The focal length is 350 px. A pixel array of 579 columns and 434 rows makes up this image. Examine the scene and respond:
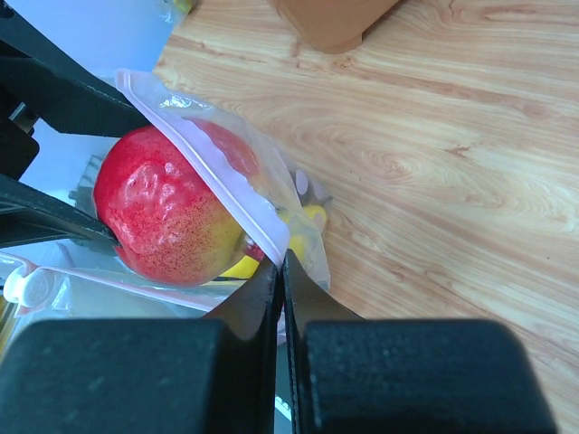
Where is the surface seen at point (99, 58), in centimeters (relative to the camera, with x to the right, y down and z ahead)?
(-35.3, -30.0, 65.9)

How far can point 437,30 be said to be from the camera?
0.405 metres

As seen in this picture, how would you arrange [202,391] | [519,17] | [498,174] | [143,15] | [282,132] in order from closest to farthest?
[202,391], [498,174], [519,17], [282,132], [143,15]

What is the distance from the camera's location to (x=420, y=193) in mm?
374

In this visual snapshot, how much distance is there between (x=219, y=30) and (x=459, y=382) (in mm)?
687

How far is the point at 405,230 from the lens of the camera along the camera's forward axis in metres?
0.373

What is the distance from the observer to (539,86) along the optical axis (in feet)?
1.110

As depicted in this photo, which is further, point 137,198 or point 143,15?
point 143,15

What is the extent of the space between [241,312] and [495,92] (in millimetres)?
387

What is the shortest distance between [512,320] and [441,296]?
61 millimetres

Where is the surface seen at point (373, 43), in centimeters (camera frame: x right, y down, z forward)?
(11.2, -22.0, 44.5)

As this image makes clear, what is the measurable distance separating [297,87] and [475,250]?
31.5 centimetres

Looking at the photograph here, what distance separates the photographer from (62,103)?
0.525 feet

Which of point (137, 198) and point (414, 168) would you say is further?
point (414, 168)

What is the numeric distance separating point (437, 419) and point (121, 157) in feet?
0.454

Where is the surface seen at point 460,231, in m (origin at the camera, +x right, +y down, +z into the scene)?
(0.173, 0.015, 0.346)

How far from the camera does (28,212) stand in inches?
5.28

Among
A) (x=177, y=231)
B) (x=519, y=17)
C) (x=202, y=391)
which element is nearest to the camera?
(x=202, y=391)

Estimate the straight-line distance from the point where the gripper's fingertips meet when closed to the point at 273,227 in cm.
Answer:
2.6

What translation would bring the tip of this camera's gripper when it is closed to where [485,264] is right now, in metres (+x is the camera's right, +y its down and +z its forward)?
(0.190, 0.026, 0.179)

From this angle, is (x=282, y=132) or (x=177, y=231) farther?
(x=282, y=132)

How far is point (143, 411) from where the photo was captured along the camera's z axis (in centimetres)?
2.9

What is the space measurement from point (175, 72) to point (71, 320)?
0.700 m

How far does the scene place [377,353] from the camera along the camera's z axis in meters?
0.031

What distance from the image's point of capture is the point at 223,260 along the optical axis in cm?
14.1

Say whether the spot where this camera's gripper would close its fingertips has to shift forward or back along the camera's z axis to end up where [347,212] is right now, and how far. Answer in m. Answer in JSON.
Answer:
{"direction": "forward", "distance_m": 0.262}

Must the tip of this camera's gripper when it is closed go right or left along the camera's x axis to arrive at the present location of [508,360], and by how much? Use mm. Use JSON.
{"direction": "right", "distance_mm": 21}
